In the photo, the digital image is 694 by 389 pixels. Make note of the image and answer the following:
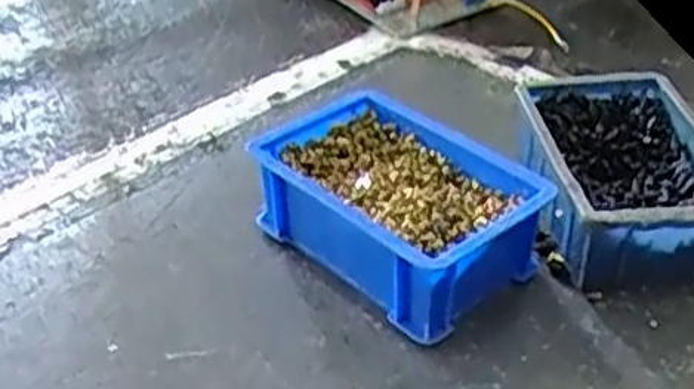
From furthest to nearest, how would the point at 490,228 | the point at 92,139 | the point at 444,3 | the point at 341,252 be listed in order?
the point at 444,3, the point at 92,139, the point at 341,252, the point at 490,228

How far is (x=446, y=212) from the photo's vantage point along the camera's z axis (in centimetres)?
48.2

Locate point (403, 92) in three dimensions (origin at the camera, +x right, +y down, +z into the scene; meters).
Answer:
(0.041, -0.075, 0.683)

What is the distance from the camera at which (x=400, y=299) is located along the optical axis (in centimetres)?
45.4

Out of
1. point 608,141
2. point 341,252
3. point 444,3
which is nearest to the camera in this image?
point 341,252

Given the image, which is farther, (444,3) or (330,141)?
(444,3)

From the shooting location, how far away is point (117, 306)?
1.574 feet

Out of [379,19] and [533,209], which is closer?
[533,209]

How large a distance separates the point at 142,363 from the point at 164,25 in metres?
0.412

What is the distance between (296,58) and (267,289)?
0.975 feet

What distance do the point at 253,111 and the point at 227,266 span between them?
18.2 cm

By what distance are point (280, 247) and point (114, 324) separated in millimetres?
105

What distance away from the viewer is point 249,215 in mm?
544

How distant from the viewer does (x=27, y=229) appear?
0.524m

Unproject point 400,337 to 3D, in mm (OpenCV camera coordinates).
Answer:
(27, 72, 461)

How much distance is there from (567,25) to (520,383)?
436 mm

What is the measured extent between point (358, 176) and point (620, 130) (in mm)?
171

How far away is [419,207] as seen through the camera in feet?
1.591

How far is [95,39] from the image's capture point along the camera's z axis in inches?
29.79

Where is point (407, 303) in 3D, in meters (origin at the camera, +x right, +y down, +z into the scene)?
(0.030, 0.054, 0.455)

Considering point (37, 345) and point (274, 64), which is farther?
point (274, 64)

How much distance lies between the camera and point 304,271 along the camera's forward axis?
1.661ft

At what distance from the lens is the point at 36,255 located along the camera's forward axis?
1.658ft
